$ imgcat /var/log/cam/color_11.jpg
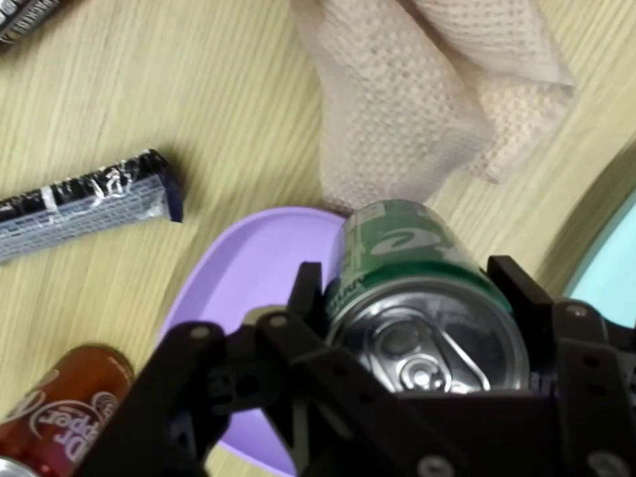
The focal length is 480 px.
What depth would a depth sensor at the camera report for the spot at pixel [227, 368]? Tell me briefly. It's 113 mm away.
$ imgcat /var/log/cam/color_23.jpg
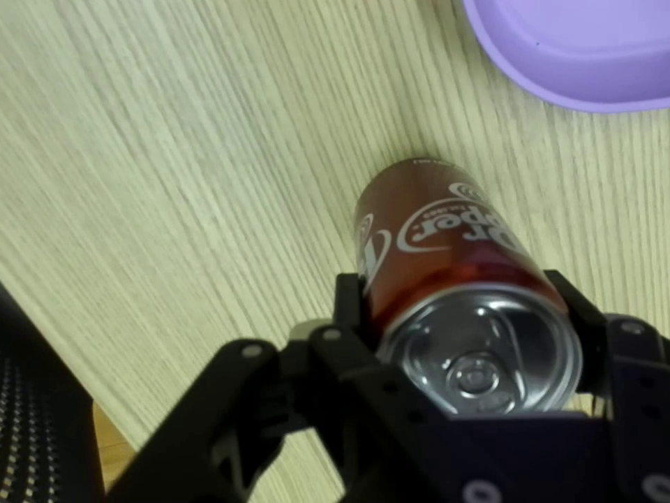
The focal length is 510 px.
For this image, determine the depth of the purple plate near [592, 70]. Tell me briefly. Around 200 mm.
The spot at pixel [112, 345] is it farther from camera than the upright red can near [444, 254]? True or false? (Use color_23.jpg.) True.
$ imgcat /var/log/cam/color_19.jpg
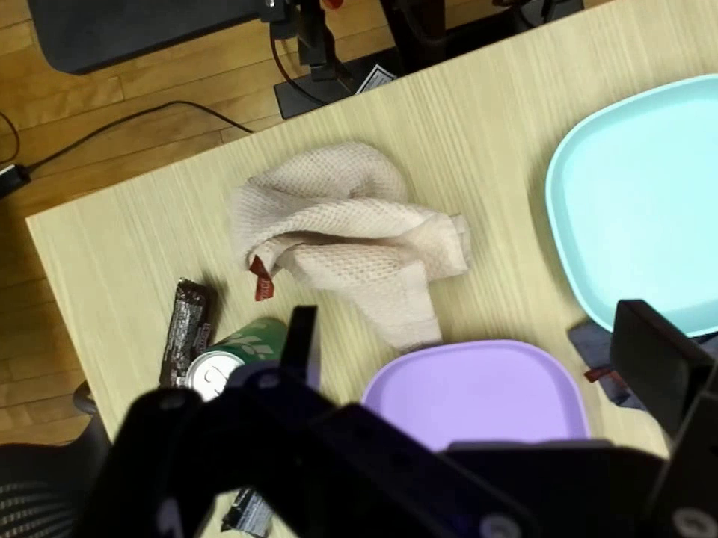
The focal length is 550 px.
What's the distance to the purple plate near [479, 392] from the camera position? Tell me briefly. Roughly 471 mm from the viewpoint.
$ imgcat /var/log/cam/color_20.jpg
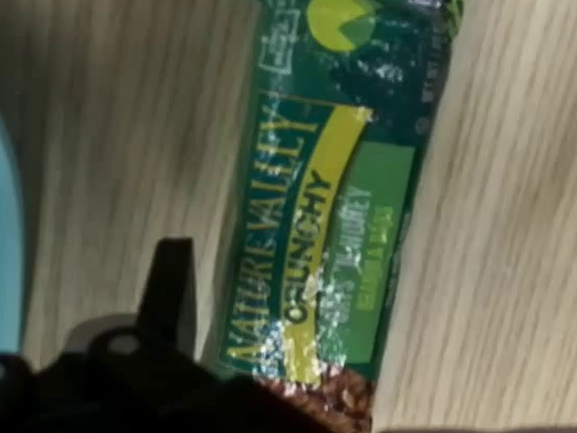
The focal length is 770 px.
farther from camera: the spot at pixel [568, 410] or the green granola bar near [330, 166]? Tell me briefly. I'd go with the spot at pixel [568, 410].
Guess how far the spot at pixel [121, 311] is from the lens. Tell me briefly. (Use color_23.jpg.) Around 266 mm.
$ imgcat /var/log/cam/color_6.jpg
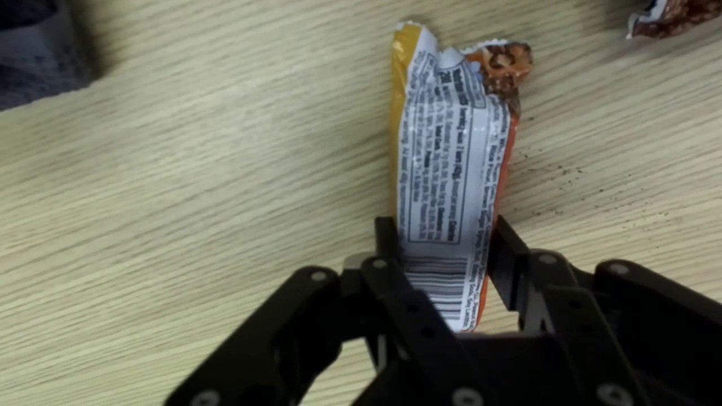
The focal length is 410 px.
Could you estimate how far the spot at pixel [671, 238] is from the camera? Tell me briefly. Around 181 mm.
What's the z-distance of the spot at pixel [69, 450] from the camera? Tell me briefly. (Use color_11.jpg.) Roughly 276 mm.
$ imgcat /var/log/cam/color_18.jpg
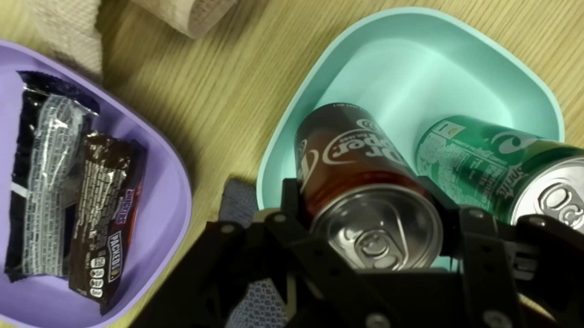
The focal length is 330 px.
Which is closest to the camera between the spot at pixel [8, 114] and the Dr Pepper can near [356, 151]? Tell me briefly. The Dr Pepper can near [356, 151], I think.
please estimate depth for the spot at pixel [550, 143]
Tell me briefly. Roughly 149 mm.
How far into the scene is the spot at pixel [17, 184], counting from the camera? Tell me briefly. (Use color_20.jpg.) Roughly 158 mm from the viewpoint.
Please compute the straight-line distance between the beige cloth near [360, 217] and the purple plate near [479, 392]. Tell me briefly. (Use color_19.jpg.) ~196 mm
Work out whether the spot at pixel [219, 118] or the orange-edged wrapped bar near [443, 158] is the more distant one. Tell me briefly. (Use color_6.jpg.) Farther: the spot at pixel [219, 118]
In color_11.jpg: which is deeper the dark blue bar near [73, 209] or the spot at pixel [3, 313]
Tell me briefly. the spot at pixel [3, 313]
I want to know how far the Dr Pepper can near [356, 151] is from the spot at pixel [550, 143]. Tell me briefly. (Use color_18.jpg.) Estimated: 87 mm.
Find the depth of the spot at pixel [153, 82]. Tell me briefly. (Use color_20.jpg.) Maybe 177 mm.
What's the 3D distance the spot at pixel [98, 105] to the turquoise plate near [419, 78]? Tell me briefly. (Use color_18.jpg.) It comes to 209 mm.
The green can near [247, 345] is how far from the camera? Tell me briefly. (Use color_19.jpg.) The depth is 409 mm.
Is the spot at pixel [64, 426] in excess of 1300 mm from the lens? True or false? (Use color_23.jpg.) False.
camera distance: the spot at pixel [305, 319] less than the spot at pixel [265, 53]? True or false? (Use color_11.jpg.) True.
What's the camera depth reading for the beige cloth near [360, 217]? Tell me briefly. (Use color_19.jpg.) Depth: 388 mm.
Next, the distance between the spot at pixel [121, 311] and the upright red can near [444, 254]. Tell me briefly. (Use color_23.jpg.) roughly 191 mm
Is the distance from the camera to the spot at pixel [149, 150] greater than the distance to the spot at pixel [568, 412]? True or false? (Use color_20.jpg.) False.
